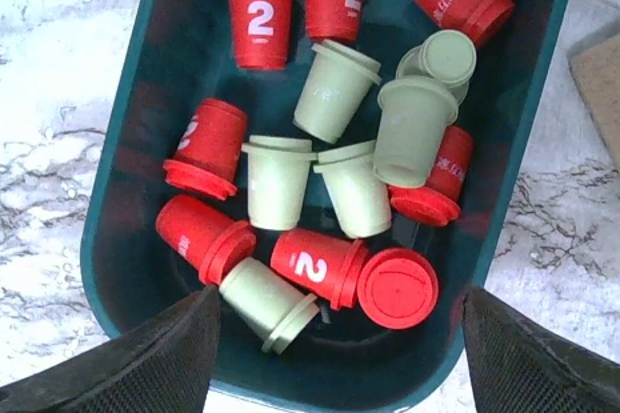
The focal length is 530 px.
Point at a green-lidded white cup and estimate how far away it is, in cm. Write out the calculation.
Location: (275, 311)
Endpoints: (231, 273), (299, 332)
Size in pixels = sqrt((299 - 231)^2 + (332 - 273)^2) = 90 px
Real size ≈ 4.4 cm
Distance from the camera = focal length * real size / size in pixels = 530 * 4.4 / 90 = 25.9 cm
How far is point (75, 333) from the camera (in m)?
0.284
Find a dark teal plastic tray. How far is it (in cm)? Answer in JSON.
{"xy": [350, 371], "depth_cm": 25.4}
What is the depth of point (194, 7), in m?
0.240
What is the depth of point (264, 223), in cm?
25.1
